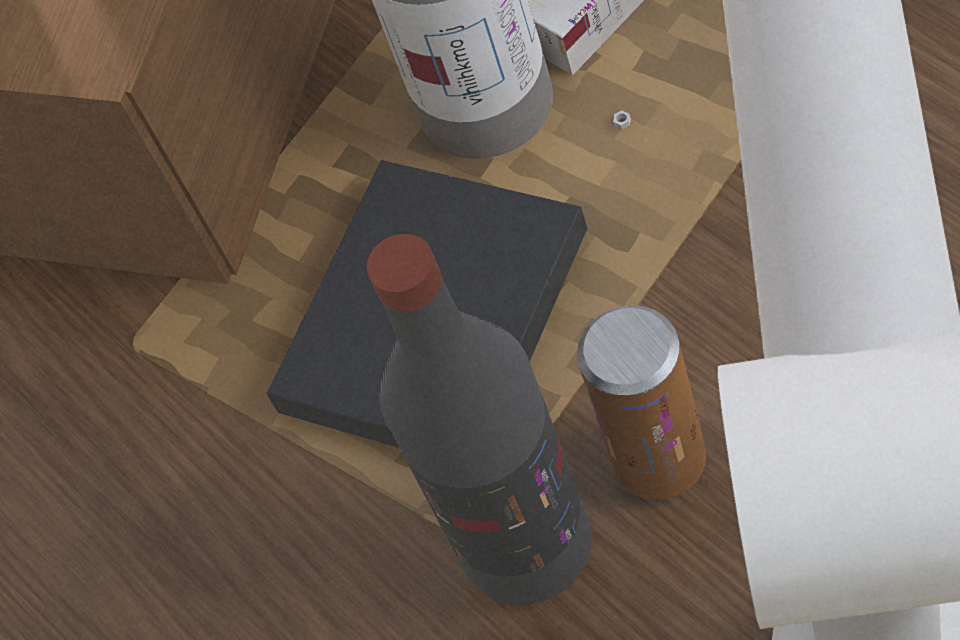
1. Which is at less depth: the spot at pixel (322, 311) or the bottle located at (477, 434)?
bottle located at (477, 434)
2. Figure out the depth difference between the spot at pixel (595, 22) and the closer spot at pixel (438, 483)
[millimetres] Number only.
287
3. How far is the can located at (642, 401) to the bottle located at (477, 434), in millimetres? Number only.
115
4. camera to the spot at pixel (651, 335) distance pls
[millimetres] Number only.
1063
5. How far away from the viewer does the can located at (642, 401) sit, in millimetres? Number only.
1060
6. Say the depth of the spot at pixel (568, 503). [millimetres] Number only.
1095
